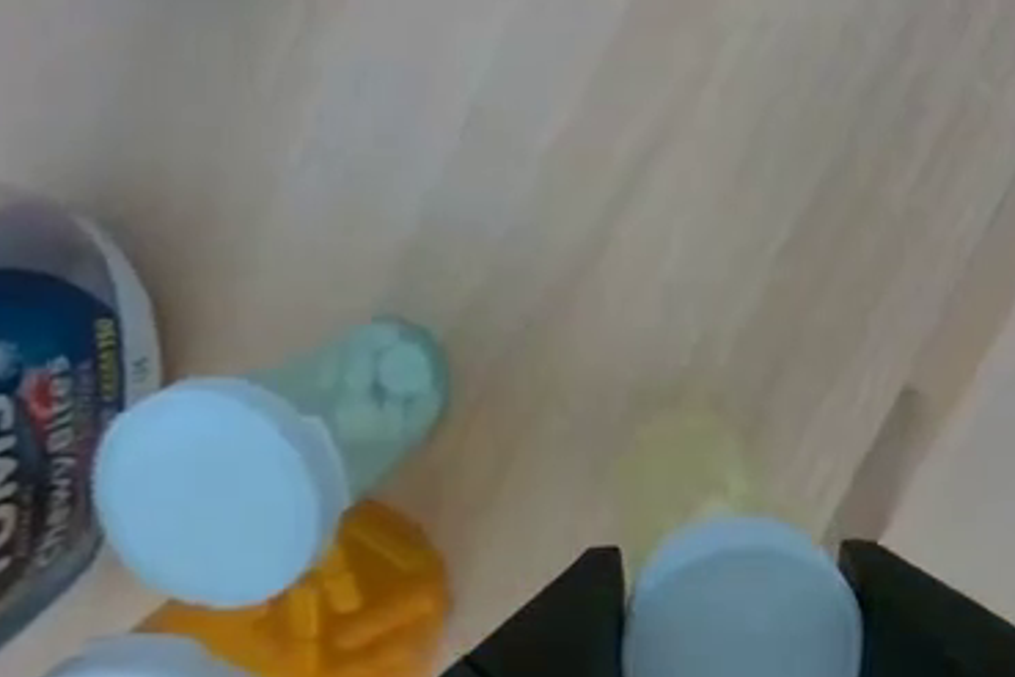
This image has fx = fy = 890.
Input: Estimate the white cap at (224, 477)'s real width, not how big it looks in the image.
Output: 26 mm
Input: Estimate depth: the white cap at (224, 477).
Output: 97 mm
